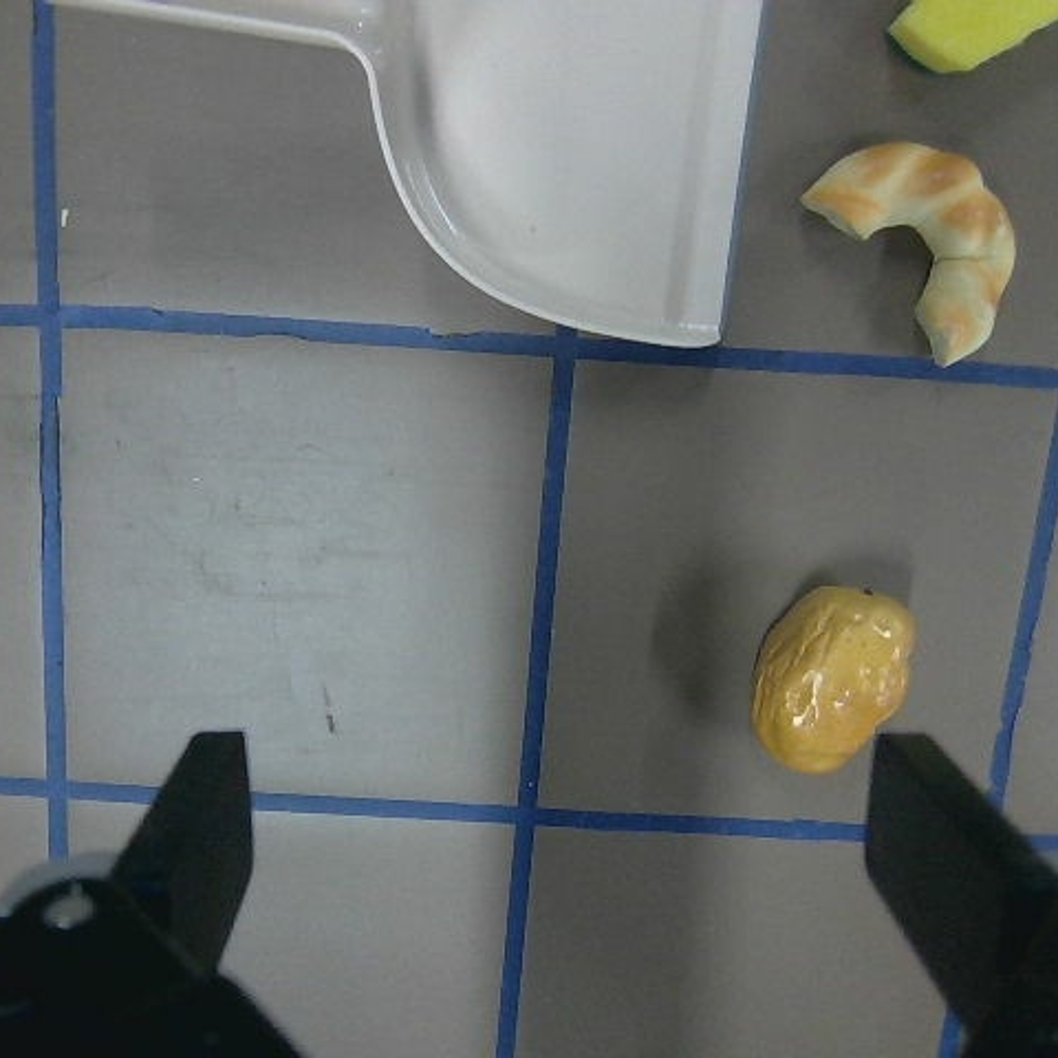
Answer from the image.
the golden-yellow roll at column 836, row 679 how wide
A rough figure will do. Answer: About 0.07 m.
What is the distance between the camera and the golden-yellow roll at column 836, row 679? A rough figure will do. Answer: About 0.46 m.
